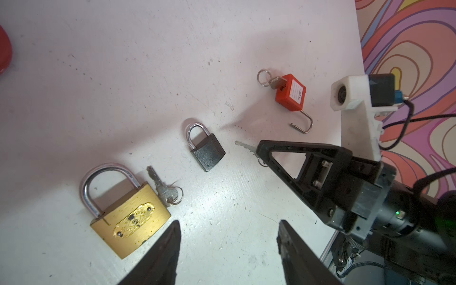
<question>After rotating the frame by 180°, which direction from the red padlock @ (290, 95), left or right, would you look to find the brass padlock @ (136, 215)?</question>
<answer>right</answer>
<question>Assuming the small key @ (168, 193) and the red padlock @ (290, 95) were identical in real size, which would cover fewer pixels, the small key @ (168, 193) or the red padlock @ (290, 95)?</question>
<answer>the red padlock</answer>
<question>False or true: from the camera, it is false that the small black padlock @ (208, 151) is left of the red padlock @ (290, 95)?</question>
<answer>false</answer>
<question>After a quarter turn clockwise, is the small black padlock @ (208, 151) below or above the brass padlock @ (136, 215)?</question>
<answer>below</answer>
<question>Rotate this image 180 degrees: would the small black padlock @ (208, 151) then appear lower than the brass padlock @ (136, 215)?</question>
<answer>yes</answer>
